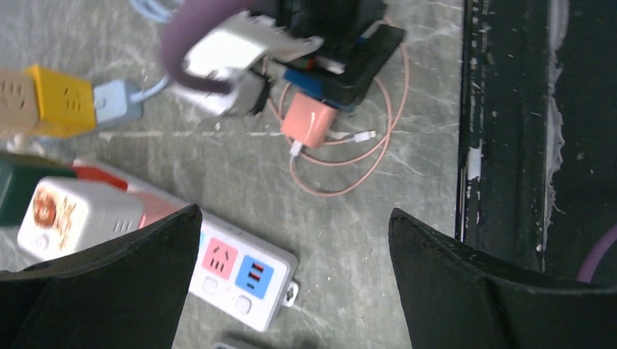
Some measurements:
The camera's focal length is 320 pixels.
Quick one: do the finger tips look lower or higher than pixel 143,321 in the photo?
Higher.
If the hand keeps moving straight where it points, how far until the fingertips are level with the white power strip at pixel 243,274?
4.1 cm.
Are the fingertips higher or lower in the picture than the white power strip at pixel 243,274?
Higher.
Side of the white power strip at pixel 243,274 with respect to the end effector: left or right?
Left.
